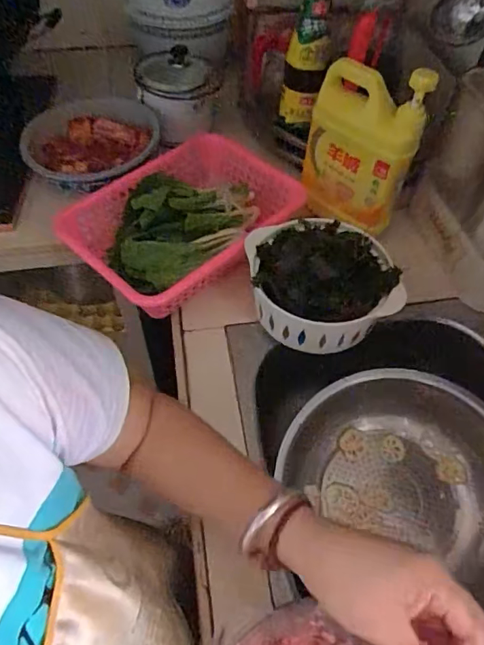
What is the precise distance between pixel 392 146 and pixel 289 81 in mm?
284

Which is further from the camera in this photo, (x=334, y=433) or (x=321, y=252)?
(x=334, y=433)

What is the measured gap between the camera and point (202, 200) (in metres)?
0.687

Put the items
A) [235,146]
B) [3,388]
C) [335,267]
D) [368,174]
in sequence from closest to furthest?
[3,388] → [335,267] → [368,174] → [235,146]

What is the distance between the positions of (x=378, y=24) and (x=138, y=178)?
427 millimetres

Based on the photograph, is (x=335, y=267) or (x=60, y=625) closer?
(x=60, y=625)

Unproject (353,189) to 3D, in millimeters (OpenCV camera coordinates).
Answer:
(157, -188, 677)

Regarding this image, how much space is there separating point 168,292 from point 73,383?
27.3cm

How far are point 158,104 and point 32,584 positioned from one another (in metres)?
0.757

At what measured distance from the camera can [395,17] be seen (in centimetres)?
69.5

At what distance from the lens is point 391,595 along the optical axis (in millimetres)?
287

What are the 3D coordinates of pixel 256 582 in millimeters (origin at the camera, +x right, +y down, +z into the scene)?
(13, 223, 411)

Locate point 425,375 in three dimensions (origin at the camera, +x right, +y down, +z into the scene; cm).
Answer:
(23.6, 6.9, 61.7)

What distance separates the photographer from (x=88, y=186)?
28.25 inches

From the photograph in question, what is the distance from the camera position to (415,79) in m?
0.540

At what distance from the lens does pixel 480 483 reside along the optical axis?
0.615 meters

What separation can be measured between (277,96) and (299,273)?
1.359ft

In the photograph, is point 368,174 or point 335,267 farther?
point 368,174

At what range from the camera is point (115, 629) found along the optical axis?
0.308m

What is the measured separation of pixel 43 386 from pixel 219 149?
549 mm

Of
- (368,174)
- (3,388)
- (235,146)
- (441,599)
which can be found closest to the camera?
(3,388)

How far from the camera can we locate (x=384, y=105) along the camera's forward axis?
59.3 centimetres

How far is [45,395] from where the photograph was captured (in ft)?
0.917
